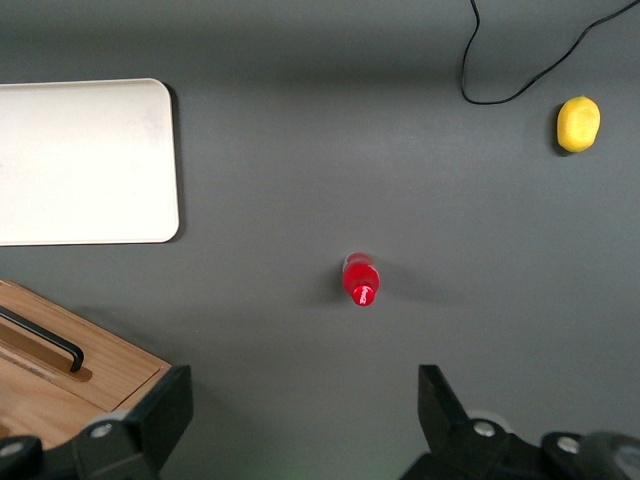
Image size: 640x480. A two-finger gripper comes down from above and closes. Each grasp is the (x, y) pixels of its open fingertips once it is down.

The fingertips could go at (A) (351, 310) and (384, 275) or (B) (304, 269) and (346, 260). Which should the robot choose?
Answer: A

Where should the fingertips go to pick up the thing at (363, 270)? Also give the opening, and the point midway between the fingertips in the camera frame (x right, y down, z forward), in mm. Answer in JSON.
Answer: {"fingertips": [[342, 290], [383, 280]], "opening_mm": 55, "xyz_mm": [48, 58, 494]}

